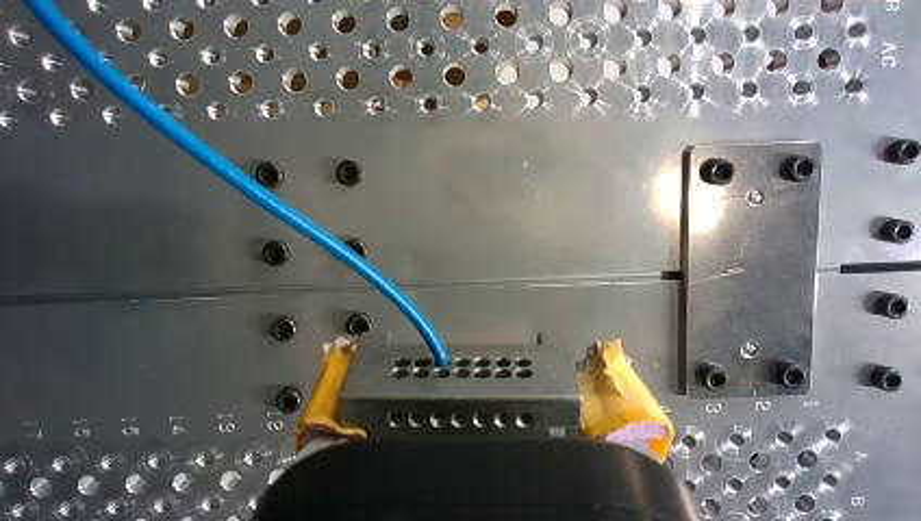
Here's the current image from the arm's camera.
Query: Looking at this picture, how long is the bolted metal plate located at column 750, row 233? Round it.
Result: approximately 10 centimetres
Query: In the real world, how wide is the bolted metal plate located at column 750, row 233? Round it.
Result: approximately 5 centimetres
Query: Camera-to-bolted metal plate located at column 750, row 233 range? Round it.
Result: approximately 25 centimetres
